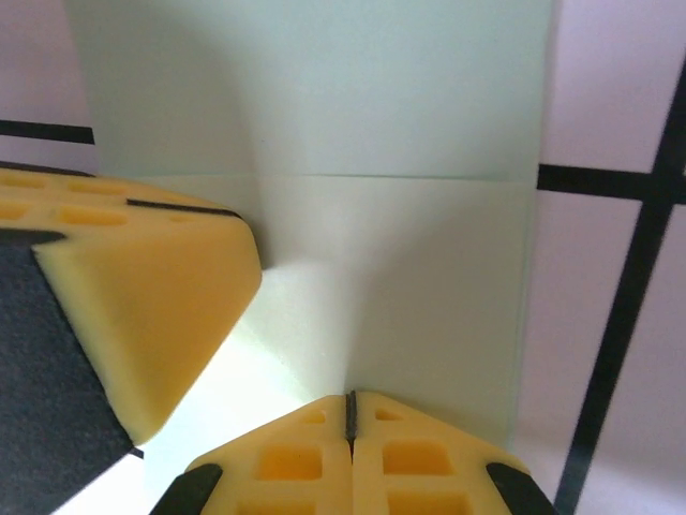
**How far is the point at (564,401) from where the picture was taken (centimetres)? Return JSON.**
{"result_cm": 7.5}

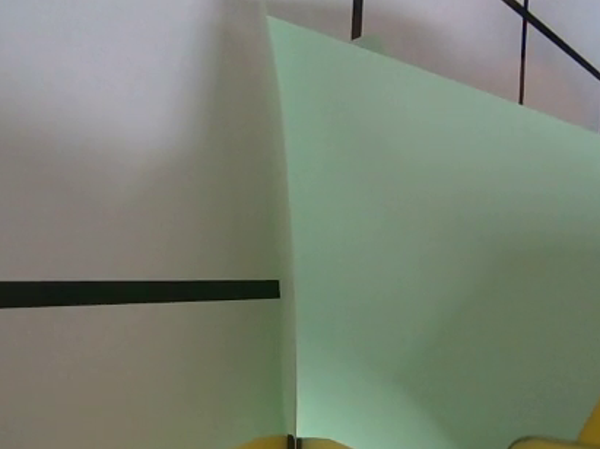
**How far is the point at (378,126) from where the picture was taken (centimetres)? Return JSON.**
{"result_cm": 13.4}

